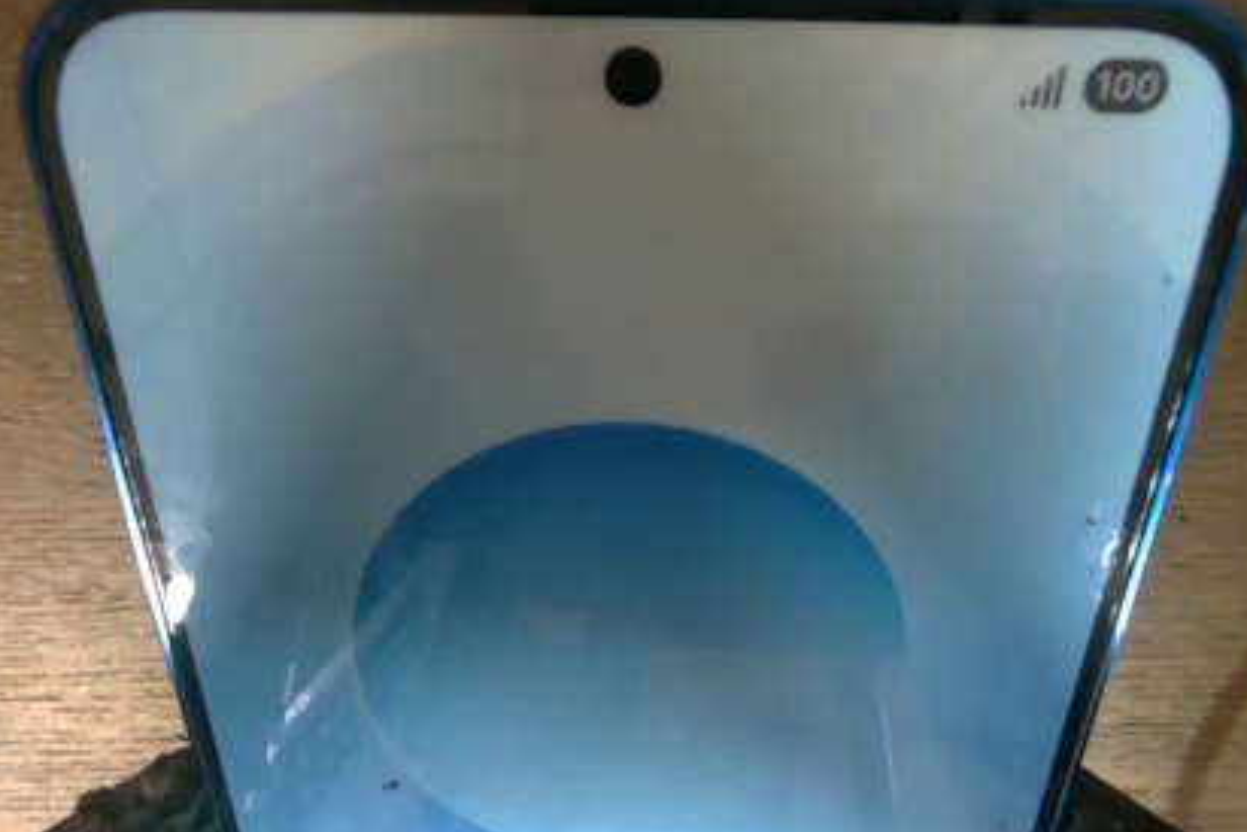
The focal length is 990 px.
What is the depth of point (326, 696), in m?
0.08
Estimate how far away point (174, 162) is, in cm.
6.1
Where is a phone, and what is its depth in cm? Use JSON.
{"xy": [644, 305], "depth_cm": 6.4}
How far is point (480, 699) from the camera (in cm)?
8.0
